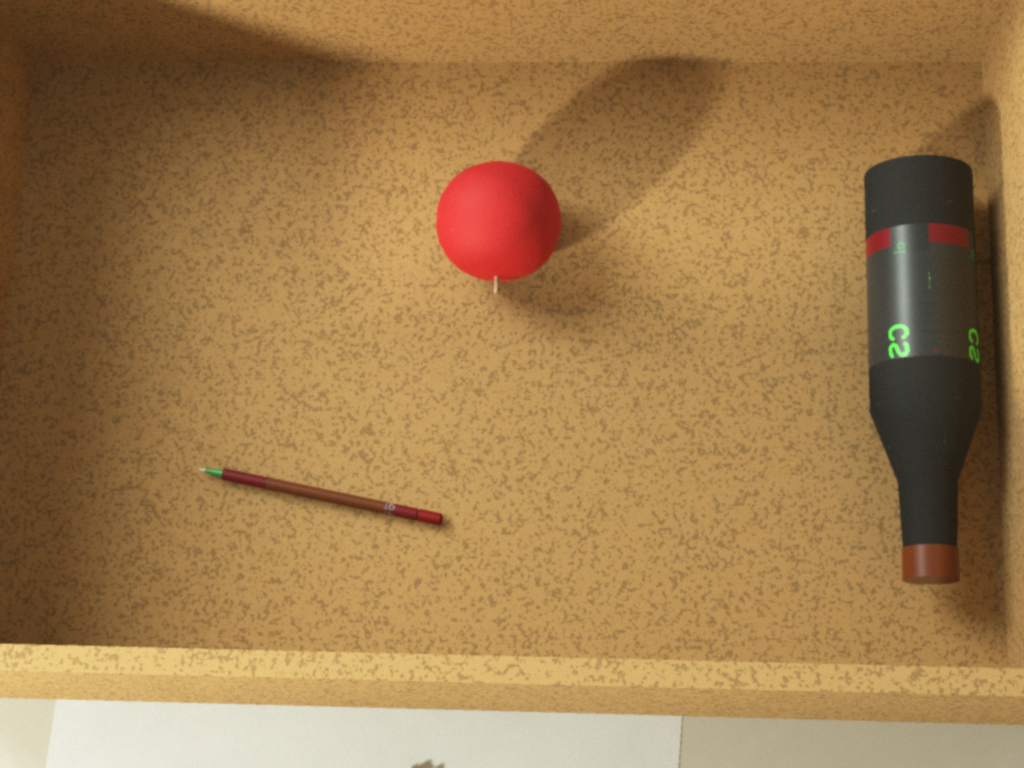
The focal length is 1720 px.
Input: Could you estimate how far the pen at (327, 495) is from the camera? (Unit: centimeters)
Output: ~97.1 cm
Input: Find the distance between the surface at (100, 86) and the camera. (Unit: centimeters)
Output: ~105.5 cm
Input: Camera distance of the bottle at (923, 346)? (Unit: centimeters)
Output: ~91.7 cm
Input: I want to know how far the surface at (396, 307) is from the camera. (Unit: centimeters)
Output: ~100.5 cm
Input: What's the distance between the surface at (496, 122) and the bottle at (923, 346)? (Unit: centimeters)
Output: ~29.1 cm
